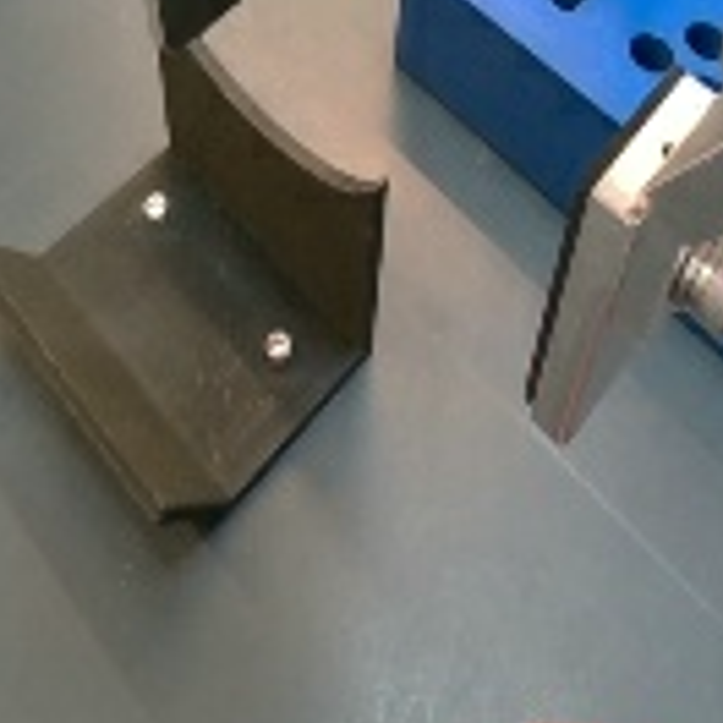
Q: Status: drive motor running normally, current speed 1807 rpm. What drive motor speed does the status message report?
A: The reported drive motor speed is 1807 rpm.
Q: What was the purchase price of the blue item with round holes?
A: Cannot be determined from the photo
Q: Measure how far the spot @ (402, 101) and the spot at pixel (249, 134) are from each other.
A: 11.2 centimeters.
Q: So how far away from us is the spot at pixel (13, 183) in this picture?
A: 37.4 centimeters.
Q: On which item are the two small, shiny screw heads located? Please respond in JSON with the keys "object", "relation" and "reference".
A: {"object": "two screw heads", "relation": "on", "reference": "dark angled holder"}
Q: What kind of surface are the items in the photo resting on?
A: A smooth, flat grey surface
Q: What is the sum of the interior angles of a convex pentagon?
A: The interior angles of a convex pentagon sum to 540 degrees.
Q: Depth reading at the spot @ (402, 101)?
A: 41.1 centimeters.
